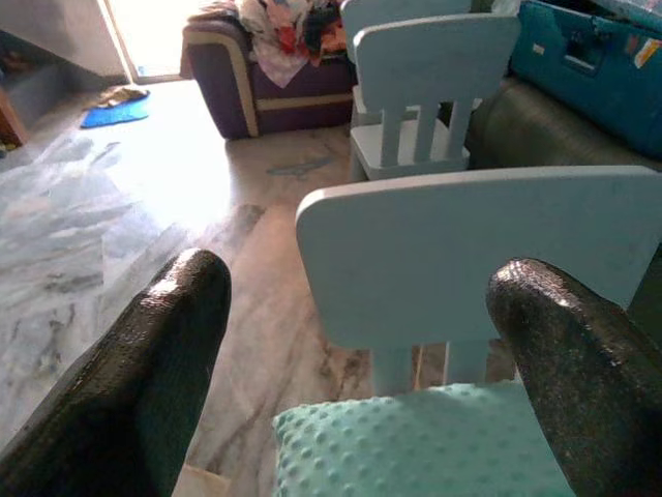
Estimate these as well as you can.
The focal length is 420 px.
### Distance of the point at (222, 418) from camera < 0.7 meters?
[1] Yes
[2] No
2

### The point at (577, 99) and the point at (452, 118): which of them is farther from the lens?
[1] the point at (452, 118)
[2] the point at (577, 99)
1

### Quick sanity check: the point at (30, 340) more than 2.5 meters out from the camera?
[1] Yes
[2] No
2

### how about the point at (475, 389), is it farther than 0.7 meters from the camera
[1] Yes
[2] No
2

